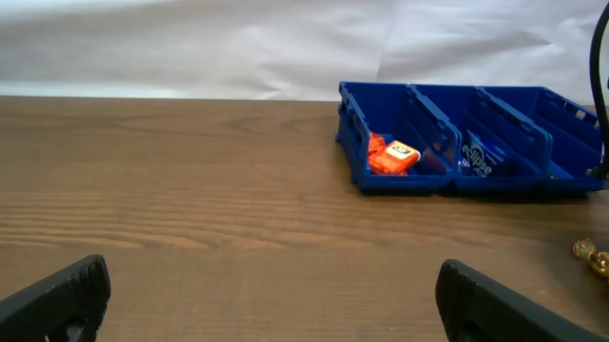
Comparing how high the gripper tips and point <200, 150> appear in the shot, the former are lower.
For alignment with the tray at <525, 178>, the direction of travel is right.
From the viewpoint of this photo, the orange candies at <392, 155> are 40.6 centimetres away.
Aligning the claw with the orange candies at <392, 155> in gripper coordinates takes 13.2 centimetres right and 10.9 centimetres down.
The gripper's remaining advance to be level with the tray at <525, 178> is 26.8 centimetres.
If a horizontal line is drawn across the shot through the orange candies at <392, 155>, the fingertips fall below it.
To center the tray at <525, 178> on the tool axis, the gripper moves 27.0 centimetres right and 11.6 centimetres down.
